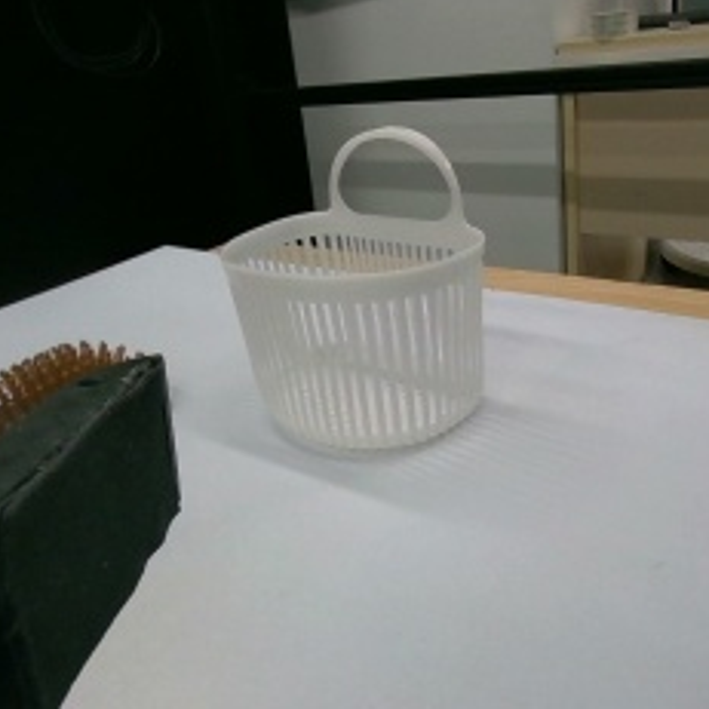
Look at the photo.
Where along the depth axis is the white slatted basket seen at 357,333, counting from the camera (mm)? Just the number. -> 296
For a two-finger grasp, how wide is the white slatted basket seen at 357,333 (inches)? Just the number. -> 4.7
